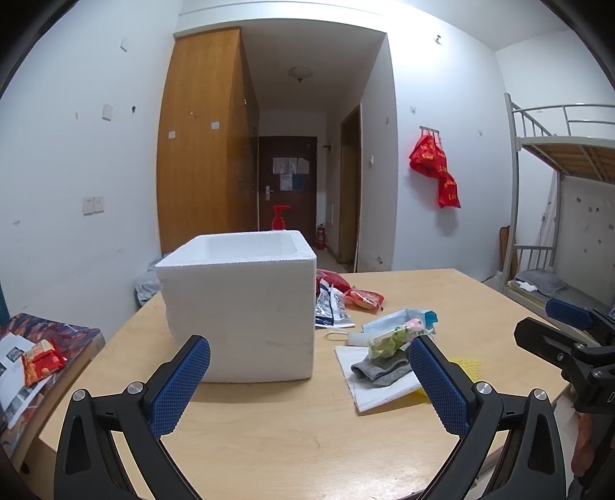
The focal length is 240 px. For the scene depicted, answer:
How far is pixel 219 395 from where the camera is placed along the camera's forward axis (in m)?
0.244

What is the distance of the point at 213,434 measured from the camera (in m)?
0.187

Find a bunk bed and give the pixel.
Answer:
[557,215]

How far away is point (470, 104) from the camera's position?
144.8 cm

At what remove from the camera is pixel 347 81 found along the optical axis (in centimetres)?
234.6

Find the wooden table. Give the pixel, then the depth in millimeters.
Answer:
[269, 423], 211 millimeters

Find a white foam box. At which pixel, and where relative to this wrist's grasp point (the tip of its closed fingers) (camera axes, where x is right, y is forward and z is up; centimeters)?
(242, 304), offset (-6.8, 10.5, -0.3)

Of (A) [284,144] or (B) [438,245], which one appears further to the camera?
(A) [284,144]

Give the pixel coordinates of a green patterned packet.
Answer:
(396, 335)

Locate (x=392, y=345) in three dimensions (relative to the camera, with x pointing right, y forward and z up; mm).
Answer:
(102, 267, -95)

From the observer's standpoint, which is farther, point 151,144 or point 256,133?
point 256,133

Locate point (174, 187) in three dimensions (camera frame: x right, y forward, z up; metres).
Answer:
(-1.023, 1.519, 0.608)

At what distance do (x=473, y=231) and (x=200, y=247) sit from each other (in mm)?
2288

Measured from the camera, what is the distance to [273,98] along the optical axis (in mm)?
3019

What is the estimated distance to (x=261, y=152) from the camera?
3.796 metres

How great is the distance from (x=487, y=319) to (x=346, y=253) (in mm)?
2924

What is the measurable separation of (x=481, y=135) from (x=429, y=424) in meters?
2.494

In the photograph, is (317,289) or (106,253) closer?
(317,289)

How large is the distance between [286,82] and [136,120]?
2.247 metres

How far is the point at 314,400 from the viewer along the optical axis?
248mm

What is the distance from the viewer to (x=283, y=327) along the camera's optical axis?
0.250 m

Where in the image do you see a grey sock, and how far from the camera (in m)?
[379, 369], 0.264 m
